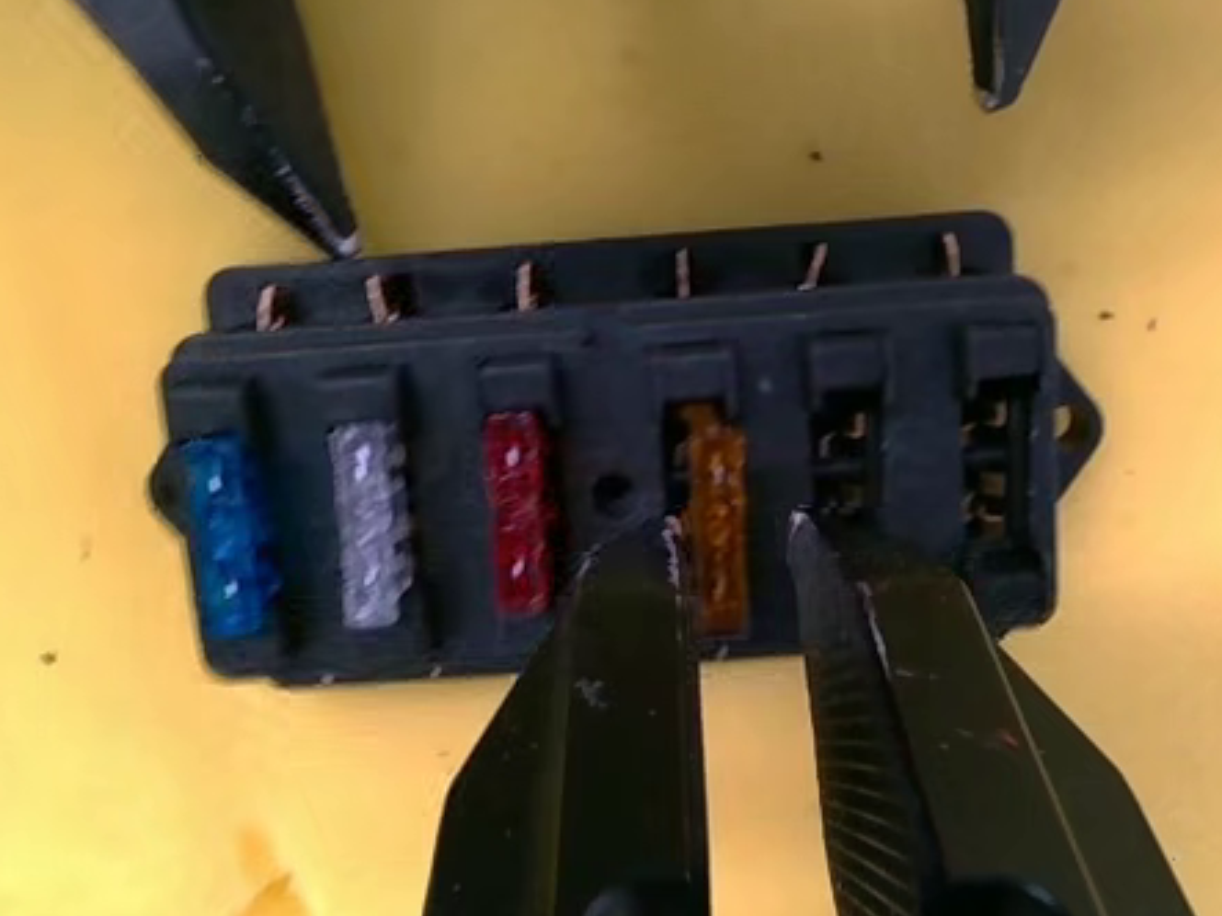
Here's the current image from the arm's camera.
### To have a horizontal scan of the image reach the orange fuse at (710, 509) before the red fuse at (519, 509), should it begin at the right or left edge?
right

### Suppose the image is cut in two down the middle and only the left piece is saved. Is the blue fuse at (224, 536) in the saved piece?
yes

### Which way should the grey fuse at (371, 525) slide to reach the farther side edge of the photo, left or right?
right

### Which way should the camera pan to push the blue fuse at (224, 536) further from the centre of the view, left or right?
right

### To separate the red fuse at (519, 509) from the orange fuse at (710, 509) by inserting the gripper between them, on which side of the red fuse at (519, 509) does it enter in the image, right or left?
right

